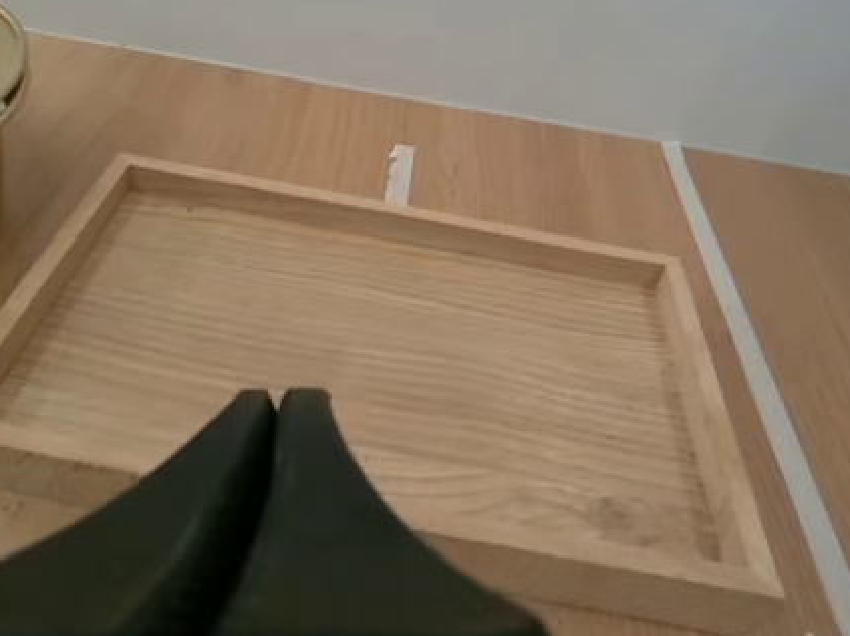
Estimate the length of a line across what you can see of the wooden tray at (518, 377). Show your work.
True size ≈ 26.1 cm
Edges: (1, 310), (737, 453)
Size in the image = sqrt((737 - 1)^2 + (453 - 310)^2) = 750 px
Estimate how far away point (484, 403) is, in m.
0.290
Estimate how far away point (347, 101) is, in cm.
47.9
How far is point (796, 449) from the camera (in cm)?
30.2
